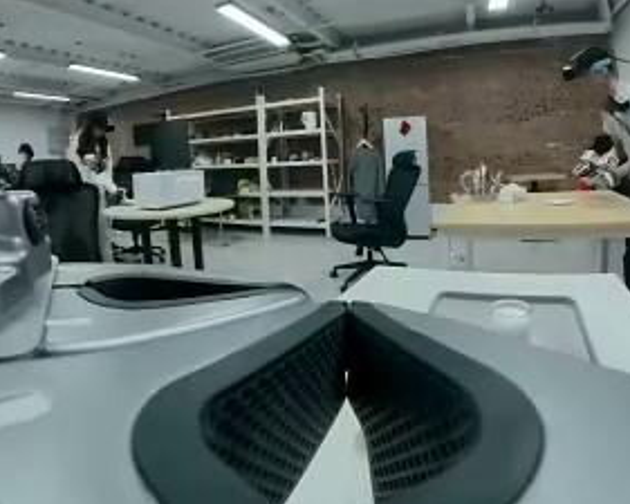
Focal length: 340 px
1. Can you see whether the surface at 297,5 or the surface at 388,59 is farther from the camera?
surface at 388,59
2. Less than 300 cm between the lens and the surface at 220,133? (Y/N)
N
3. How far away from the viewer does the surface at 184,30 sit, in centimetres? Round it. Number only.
327
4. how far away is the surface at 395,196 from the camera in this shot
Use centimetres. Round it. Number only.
233
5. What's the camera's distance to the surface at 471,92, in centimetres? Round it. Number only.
317
